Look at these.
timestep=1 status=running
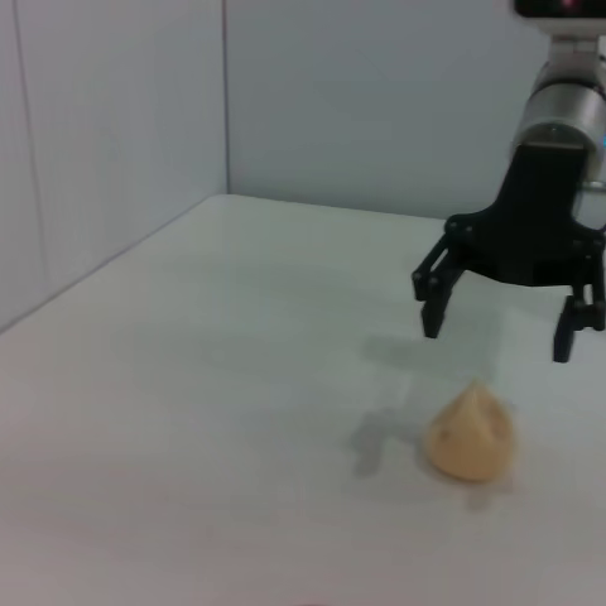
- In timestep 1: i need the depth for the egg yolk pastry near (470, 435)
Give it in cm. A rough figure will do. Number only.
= 46
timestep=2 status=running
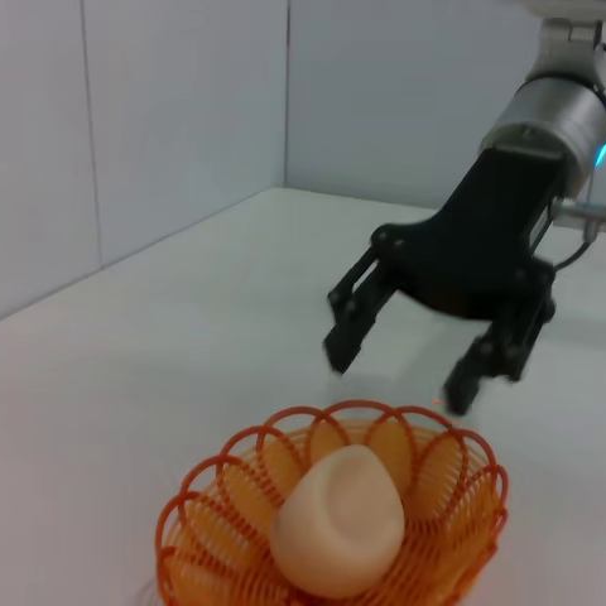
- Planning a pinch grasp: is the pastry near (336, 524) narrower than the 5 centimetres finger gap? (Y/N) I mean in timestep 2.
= N
